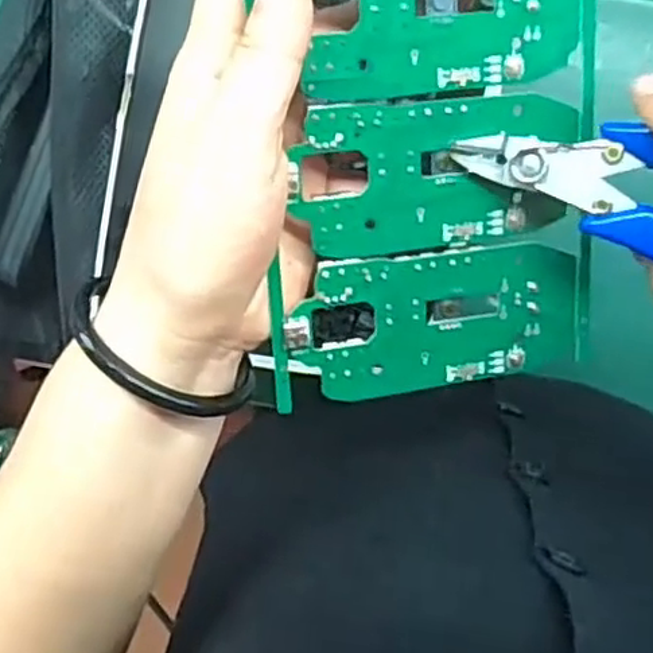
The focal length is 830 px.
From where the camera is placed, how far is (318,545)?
26.0 cm

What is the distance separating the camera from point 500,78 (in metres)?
0.249

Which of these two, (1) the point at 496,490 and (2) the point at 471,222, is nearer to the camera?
(2) the point at 471,222

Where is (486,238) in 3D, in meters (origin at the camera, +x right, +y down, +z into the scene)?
(0.051, -0.029, 0.267)

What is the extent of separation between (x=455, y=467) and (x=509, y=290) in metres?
0.080

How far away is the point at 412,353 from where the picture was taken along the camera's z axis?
0.901 feet

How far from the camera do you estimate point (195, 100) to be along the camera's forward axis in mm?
231

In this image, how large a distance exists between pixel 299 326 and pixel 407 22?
3.85 inches

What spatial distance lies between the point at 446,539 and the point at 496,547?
1.5 cm

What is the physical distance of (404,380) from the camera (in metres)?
0.278

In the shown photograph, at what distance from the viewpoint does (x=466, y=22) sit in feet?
0.795

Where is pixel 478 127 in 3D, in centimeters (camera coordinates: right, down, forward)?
(4.7, -6.2, 25.3)

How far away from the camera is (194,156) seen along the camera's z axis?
227mm

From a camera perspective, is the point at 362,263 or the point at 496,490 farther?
the point at 496,490

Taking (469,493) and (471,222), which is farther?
(469,493)

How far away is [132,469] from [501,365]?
0.124m

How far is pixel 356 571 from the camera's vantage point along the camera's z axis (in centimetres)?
24.8

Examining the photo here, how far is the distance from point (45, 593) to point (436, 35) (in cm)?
21.0

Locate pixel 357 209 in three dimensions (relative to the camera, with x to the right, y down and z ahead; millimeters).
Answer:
(10, -36, 253)

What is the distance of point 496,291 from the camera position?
0.899 feet

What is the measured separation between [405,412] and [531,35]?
17.8 cm
